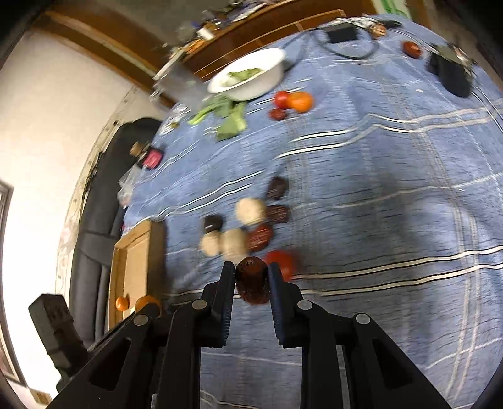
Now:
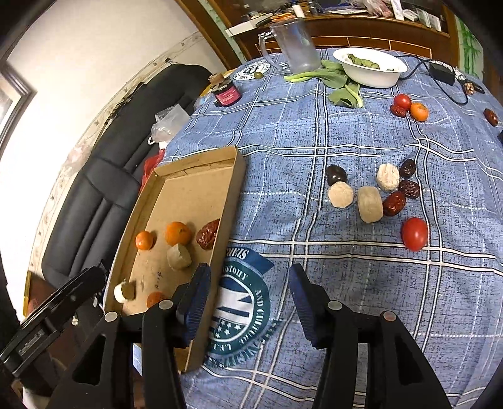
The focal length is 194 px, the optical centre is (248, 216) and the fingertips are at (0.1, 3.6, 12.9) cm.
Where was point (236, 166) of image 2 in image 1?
[152, 236]
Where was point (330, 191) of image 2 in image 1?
[204, 243]
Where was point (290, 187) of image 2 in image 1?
[184, 244]
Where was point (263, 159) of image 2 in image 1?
[172, 221]
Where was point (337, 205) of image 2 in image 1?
[211, 254]
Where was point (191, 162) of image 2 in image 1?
[132, 235]
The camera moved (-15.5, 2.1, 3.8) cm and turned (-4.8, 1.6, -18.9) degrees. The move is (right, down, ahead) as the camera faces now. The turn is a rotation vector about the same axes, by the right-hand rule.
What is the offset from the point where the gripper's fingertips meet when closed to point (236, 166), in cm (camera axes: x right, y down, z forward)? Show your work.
In image 1: (152, 236)
Lens distortion: too large to triangulate
Estimated depth: about 25.7 cm
Right of the camera: about -1.7 cm
Down from the camera: about -6.8 cm
From the fingertips = (right, down, depth) - fingertips = (-1.7, -6.8, 25.7) - (0.1, 3.6, 12.9) = (-1.8, -10.4, 12.8) cm
If I closed now, would that point be between the fingertips? no
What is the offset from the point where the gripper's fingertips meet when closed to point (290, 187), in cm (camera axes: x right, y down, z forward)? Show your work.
In image 1: (184, 244)
Lens distortion: small
Without the rotation = (184, 244) rotated by (4.8, -1.6, 18.9) degrees = (175, 205)
Shift in x = 175 - 290 = -115 px
Pixels from centre = 175 - 248 = -73 px
Depth = (focal length * move right - pixels from centre * move ahead) / shift = (194 * (-15.5) - (-73) * 3.8) / (-115) = (-3007 - (-277.4)) / (-115) = -2729.6 / (-115) = 23.7 cm
Right of the camera: about 5.3 cm
Down from the camera: about -3.8 cm
From the fingertips = (right, down, depth) - fingertips = (5.3, -3.8, 23.7) - (0.1, 3.6, 12.9) = (5.2, -7.4, 10.8) cm
If I closed now, would that point be between the fingertips? no
